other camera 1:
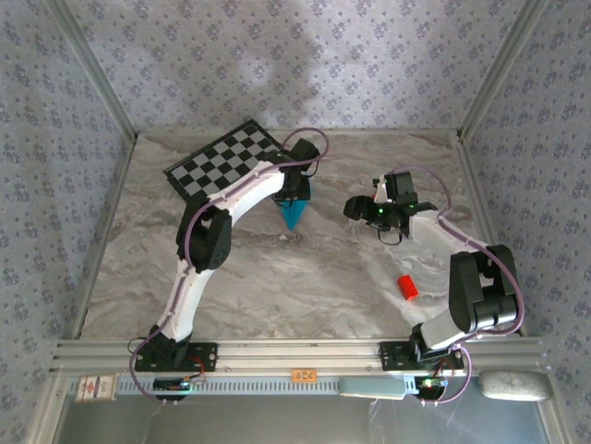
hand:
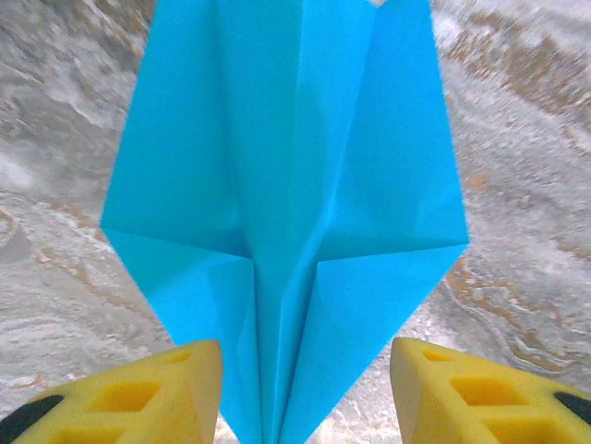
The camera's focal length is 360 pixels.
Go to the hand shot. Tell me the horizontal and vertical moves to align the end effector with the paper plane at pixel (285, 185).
left: 0.3 in, then up: 1.3 in
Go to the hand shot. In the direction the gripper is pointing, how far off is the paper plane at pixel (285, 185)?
roughly 1.6 in
